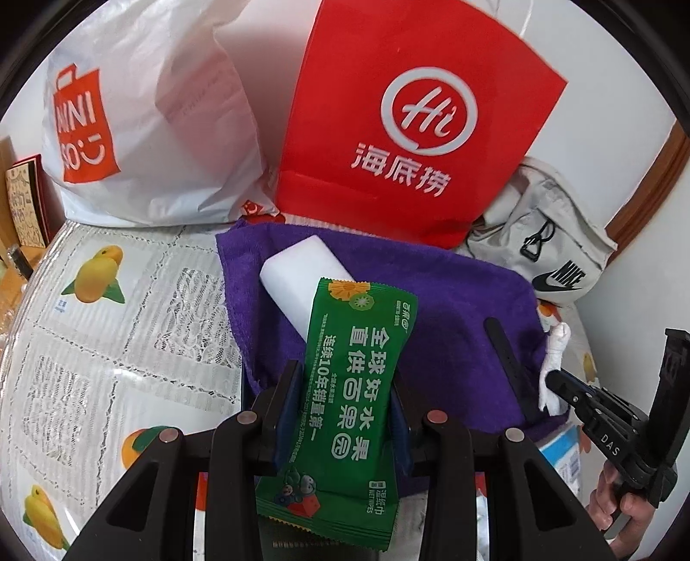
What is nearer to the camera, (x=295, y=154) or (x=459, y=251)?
(x=295, y=154)

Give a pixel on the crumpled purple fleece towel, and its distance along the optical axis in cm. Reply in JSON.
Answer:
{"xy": [453, 311], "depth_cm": 26.7}

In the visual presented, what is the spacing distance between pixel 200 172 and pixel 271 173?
0.100 meters

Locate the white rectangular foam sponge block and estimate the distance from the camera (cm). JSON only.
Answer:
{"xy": [298, 268], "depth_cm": 18.0}

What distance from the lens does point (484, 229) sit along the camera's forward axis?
0.314 meters

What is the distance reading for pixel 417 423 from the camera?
0.248ft

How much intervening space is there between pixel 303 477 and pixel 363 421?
0.033 meters

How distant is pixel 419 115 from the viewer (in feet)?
0.583

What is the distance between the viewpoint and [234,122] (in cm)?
17.0

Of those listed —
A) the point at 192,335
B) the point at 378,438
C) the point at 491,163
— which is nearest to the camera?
the point at 378,438

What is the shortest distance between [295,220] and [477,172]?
200mm

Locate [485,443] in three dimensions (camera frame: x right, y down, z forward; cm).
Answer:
(4.7, 4.7, 6.8)

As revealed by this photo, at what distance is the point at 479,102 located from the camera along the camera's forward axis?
0.513ft

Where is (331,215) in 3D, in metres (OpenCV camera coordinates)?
(-0.010, -0.091, 0.278)

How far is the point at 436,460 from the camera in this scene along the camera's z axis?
0.210 feet

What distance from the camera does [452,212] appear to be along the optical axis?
26.0cm

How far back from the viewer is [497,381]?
0.766 ft

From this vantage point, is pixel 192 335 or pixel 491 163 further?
pixel 491 163

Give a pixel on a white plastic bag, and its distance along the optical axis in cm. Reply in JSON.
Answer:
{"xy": [147, 117], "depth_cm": 10.0}

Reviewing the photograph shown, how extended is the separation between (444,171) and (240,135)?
191mm
